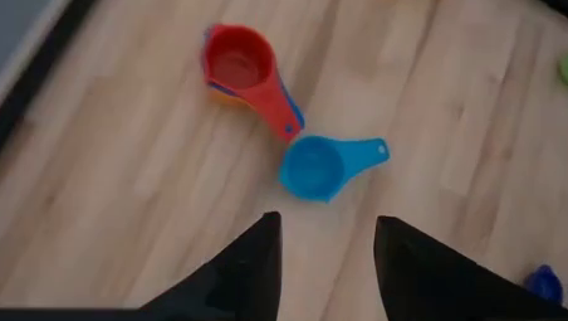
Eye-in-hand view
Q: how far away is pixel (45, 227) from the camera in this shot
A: Roughly 42.1 cm.
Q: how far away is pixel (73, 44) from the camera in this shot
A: Roughly 46.5 cm.
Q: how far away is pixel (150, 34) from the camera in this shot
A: Roughly 48.7 cm.
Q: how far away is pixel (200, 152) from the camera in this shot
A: Roughly 47.1 cm.
